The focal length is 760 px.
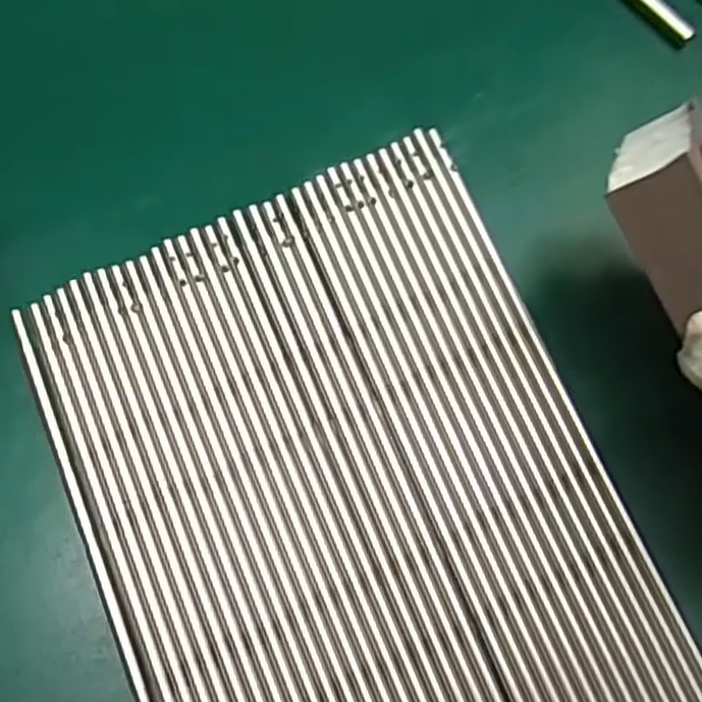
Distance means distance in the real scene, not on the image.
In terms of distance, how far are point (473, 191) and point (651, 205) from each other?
0.378ft

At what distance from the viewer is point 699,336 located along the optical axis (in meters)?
0.219

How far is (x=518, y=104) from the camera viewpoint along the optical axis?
34.8cm

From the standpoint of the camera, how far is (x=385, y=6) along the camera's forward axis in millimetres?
365

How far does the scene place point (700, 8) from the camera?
0.363 meters

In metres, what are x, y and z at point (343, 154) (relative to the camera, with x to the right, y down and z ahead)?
(-0.003, -0.084, 0.334)

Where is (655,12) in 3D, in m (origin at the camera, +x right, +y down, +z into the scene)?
(0.137, -0.151, 0.357)

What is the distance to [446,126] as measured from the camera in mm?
338

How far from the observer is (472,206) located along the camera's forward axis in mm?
326

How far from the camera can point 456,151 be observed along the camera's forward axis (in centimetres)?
33.3

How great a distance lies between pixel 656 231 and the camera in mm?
222

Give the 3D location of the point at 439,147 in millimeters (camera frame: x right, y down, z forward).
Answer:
(38, -86, 334)

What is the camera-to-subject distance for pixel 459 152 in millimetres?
334
